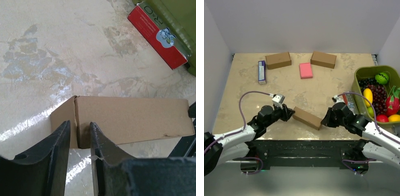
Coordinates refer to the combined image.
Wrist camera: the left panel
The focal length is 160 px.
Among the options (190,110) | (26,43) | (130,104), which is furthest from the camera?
(26,43)

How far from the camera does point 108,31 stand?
36.5 cm

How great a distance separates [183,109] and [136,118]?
0.093m

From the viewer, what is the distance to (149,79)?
37.1 centimetres

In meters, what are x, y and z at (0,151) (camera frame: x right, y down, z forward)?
(-0.118, 0.066, 0.185)

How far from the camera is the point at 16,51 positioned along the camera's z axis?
24.0 centimetres

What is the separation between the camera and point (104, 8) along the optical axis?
0.390m

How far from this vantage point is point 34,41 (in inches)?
10.33

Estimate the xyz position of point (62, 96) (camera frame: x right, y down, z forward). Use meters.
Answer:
(-0.056, -0.002, 0.251)

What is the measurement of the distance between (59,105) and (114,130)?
11.3 cm

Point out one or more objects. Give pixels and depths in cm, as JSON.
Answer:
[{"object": "red carton", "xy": [157, 34], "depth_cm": 40.2}]

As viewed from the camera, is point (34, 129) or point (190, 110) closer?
point (34, 129)

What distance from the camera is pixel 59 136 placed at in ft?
0.340

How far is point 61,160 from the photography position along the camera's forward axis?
101 millimetres

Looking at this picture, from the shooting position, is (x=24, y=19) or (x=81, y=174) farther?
(x=24, y=19)

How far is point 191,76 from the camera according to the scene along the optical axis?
1.536 ft

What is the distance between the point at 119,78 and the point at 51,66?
0.139m

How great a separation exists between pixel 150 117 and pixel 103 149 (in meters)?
0.126
